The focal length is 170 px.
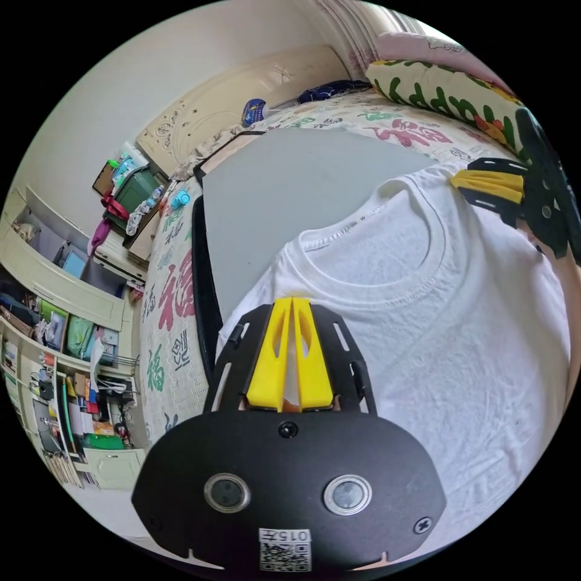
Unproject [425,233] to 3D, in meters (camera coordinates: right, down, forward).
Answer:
(0.217, -0.103, 0.219)

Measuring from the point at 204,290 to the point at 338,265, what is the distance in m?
0.339

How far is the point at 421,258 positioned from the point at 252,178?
2.120ft

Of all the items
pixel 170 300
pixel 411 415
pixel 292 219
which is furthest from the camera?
pixel 170 300

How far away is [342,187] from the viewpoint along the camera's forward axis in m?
0.351

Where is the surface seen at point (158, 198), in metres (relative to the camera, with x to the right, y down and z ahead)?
(-1.528, -1.108, 1.362)

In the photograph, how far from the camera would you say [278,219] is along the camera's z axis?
1.281 ft

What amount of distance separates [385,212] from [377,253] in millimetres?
88

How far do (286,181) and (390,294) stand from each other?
0.453 m

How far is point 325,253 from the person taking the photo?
0.276m

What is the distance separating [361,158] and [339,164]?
7.1 centimetres

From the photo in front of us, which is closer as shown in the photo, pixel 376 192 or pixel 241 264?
pixel 376 192

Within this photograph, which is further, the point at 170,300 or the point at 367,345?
the point at 170,300

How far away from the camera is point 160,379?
0.395m

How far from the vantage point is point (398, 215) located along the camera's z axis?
24.8 centimetres

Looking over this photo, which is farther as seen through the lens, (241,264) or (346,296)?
(241,264)

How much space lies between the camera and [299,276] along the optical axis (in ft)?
0.890

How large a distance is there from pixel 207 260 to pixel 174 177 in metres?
1.895

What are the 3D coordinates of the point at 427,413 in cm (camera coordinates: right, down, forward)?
(16.9, 14.7, 14.2)

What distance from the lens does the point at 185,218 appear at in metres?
0.750

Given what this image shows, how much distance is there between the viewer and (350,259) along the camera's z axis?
10.21 inches

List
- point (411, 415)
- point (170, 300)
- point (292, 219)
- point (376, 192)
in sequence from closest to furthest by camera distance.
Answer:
1. point (411, 415)
2. point (376, 192)
3. point (292, 219)
4. point (170, 300)

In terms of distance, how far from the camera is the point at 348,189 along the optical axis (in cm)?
34.2
